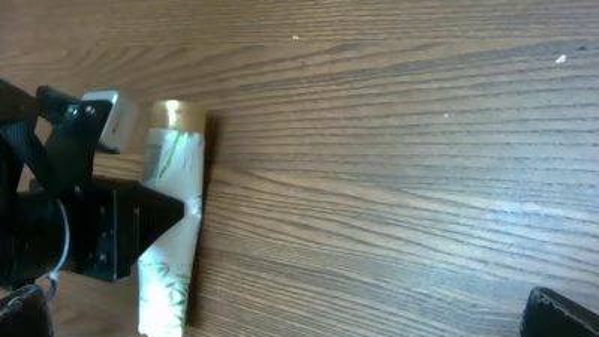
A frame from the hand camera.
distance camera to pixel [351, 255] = 38.3 cm
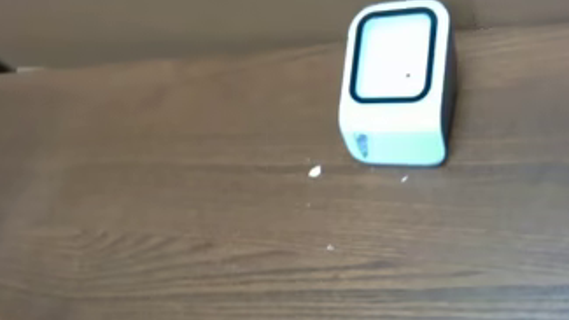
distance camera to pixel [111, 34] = 79.5 cm
